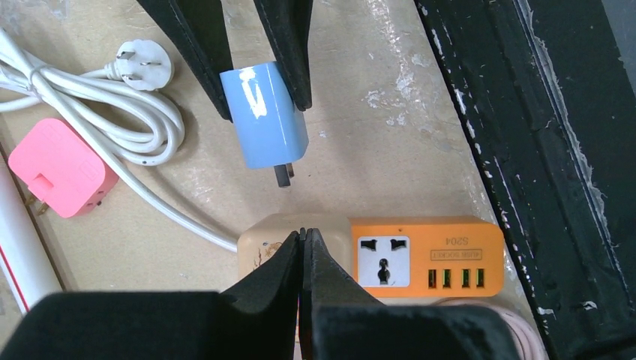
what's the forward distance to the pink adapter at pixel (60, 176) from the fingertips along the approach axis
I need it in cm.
Approximately 7.8 centimeters.
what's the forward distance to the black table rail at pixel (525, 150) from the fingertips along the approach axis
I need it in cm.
Approximately 8.9 centimeters.
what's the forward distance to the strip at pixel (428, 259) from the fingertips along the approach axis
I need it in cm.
Approximately 2.2 centimeters.
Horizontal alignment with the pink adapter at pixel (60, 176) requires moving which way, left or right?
Left, no doubt.
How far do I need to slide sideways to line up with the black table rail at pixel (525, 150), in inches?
Roughly 6.1 inches to the right for the black table rail at pixel (525, 150).
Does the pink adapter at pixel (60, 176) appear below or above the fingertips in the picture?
The pink adapter at pixel (60, 176) appears above the fingertips in the picture.
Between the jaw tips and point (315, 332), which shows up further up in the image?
In the image, the jaw tips appear further up.
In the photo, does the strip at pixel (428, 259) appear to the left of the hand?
Nope.
